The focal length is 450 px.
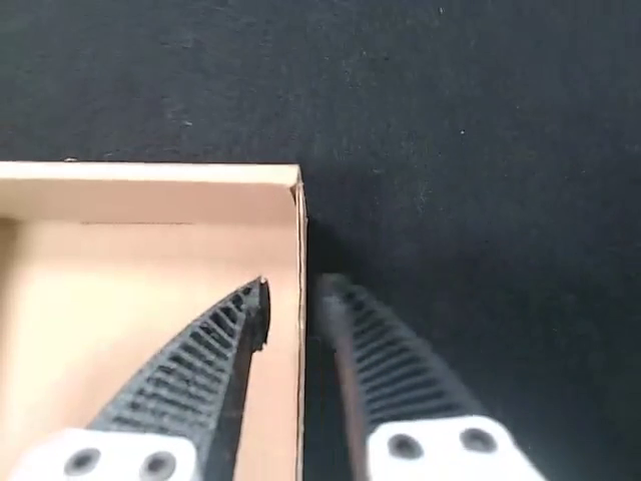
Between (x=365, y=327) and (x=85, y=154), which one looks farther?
(x=85, y=154)

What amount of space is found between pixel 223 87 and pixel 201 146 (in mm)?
33

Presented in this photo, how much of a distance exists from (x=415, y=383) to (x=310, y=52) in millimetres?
184

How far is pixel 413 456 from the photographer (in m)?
0.08

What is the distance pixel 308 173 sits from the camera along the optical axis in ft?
0.70

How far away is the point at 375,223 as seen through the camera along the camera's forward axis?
0.669ft

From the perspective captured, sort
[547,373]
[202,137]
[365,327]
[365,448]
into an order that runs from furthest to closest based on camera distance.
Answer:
[202,137] → [547,373] → [365,327] → [365,448]

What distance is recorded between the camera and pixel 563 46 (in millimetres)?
218

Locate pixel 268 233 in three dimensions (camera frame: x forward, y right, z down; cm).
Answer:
(20.2, -2.0, -0.1)

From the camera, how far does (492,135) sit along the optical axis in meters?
0.21

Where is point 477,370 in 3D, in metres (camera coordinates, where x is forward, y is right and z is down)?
(0.185, 0.066, 0.055)

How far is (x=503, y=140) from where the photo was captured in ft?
0.69

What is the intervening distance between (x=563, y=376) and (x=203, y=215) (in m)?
0.16

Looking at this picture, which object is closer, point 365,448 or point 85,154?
point 365,448

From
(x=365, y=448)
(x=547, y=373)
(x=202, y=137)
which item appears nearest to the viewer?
(x=365, y=448)

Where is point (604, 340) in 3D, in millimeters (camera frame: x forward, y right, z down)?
(185, 118, 43)

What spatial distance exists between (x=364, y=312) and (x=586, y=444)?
0.13 metres

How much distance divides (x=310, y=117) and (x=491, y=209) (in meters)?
0.09

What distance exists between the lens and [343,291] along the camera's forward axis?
0.12m

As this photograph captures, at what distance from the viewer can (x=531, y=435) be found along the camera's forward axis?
0.582 ft

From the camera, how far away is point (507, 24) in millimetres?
224

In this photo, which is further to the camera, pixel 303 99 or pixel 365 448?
pixel 303 99

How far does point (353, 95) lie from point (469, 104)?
55mm
